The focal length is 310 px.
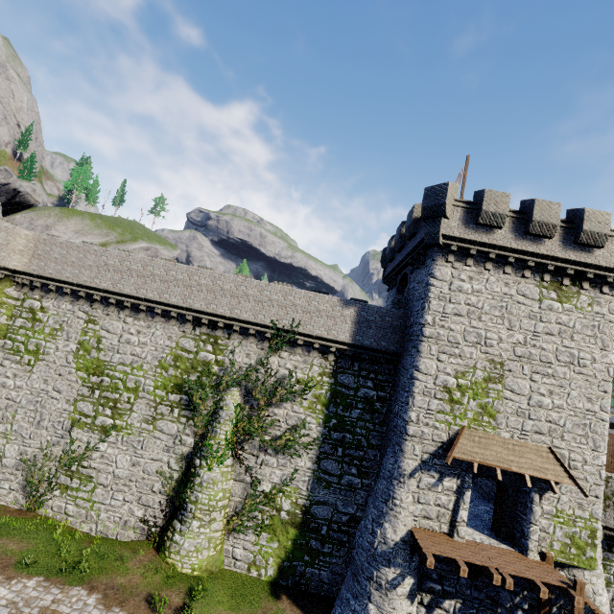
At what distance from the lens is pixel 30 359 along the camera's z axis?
19.0 m

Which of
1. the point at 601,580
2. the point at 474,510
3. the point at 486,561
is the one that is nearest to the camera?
the point at 486,561

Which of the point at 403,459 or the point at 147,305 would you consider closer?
the point at 403,459

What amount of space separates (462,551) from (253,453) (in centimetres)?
1112

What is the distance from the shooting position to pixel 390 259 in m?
24.0

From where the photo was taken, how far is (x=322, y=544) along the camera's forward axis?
1722 centimetres

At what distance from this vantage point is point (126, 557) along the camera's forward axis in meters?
15.7

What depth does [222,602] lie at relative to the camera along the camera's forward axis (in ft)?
50.0

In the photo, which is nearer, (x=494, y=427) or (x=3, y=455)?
(x=494, y=427)

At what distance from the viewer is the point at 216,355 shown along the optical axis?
18.8m

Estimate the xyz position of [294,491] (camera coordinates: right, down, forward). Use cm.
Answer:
(-74, 1061, 1764)

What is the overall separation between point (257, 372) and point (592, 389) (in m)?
17.4

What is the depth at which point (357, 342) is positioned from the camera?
18281mm

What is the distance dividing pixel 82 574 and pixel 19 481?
24.9ft

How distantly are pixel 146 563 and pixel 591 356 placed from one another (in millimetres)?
24900

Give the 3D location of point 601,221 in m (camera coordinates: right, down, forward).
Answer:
(14.82, -4.33, 15.48)

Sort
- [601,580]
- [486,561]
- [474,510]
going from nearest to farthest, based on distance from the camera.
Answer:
[486,561], [601,580], [474,510]

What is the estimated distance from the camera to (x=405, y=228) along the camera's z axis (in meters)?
19.8

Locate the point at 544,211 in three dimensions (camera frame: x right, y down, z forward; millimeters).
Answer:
(12067, -4851, 15602)

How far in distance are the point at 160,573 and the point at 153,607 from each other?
1813 millimetres

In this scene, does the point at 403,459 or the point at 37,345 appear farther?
the point at 37,345

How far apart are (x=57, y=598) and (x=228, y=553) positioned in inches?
301

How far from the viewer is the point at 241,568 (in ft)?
56.1
